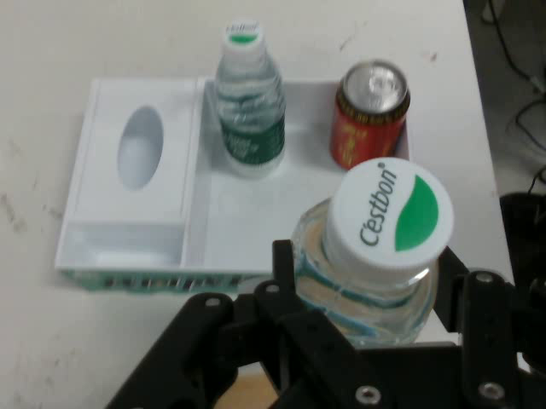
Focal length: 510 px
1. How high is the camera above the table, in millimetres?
~476 millimetres
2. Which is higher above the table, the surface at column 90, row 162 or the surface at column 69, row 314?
the surface at column 90, row 162
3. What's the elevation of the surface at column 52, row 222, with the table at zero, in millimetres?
~0 millimetres
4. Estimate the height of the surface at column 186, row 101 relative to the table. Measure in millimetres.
~77 millimetres
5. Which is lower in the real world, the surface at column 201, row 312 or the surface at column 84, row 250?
the surface at column 84, row 250
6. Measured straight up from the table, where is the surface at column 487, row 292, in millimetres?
~345 millimetres
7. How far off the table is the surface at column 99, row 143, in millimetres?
~77 millimetres
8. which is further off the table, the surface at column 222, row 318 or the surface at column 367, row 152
the surface at column 222, row 318
